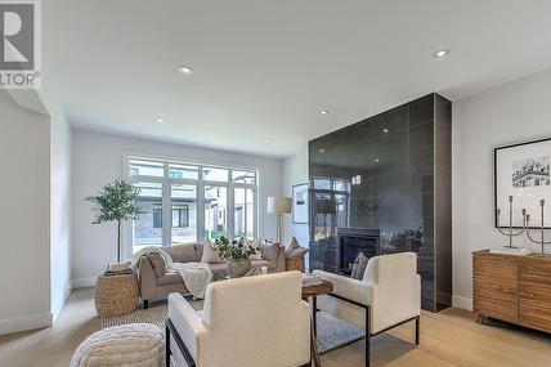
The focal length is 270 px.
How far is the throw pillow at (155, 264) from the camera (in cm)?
361.1
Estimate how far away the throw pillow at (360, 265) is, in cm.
257.6
